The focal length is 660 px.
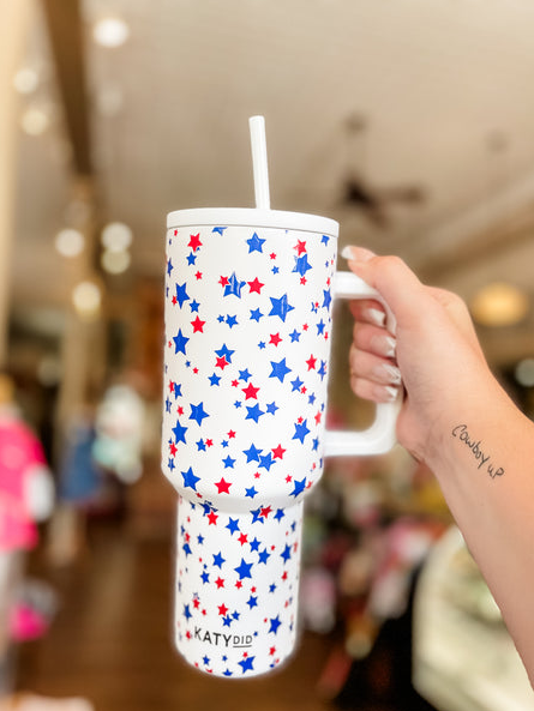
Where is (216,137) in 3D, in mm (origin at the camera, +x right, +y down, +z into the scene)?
(-266, -1152, 3507)

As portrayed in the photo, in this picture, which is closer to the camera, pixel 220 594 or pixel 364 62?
pixel 220 594

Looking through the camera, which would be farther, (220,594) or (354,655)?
(354,655)

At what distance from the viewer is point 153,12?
8.57ft

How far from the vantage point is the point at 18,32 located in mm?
1753

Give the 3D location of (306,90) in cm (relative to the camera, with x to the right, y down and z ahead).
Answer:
(19, -125, 312)

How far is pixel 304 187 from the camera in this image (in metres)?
3.70

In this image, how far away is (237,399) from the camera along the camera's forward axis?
42cm

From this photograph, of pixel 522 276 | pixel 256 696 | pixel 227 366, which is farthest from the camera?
pixel 522 276

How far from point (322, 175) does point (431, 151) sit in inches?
25.1

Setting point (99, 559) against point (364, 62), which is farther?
point (99, 559)

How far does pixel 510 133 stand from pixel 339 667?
9.16 feet

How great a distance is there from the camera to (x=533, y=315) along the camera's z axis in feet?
14.4

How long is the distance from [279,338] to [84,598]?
13.0 feet

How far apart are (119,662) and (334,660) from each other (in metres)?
0.99

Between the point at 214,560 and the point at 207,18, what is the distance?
2.63 meters

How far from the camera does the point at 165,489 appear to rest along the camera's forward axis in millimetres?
6099

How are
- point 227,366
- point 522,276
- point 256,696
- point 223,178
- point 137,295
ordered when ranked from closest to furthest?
point 227,366
point 256,696
point 223,178
point 522,276
point 137,295

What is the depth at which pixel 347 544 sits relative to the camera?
3.52 m

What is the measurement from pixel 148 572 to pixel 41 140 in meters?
2.92

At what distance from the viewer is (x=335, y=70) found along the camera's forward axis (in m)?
2.96

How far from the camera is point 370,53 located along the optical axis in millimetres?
2814

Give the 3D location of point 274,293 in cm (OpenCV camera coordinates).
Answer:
(0, -4, 41)
